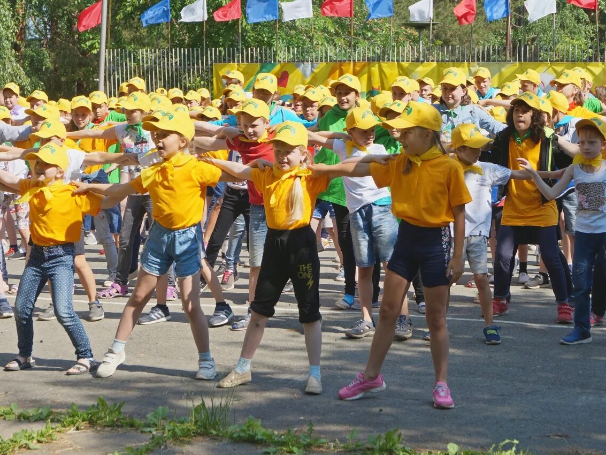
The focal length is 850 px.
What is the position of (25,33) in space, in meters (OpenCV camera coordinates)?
(-11.85, -8.27, 36.34)

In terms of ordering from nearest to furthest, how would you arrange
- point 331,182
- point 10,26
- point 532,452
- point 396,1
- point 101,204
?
point 532,452 → point 101,204 → point 331,182 → point 10,26 → point 396,1

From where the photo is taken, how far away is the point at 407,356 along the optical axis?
257 inches

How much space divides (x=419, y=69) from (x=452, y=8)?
29823 mm

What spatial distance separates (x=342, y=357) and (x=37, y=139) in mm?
3556

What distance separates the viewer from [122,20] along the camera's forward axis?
117 feet

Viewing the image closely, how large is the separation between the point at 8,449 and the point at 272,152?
3628mm

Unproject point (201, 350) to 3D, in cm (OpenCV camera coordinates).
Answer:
(-72, 87, 602)

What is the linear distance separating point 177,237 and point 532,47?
17.6 meters

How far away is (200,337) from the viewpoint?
5965 millimetres

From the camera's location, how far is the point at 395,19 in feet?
154

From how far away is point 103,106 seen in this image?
11010mm

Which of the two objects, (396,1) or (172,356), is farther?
(396,1)

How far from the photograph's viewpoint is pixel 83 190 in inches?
249

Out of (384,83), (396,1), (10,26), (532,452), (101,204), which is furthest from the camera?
(396,1)

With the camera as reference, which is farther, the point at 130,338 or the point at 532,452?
the point at 130,338

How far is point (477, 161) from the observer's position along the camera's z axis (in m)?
7.56

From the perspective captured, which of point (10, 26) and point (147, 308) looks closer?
point (147, 308)

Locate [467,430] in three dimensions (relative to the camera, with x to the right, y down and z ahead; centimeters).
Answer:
(93, 114, 481)

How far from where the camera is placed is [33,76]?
3432cm

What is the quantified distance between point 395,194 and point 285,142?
82cm

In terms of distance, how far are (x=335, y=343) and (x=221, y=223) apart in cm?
213

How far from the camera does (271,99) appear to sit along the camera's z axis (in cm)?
871
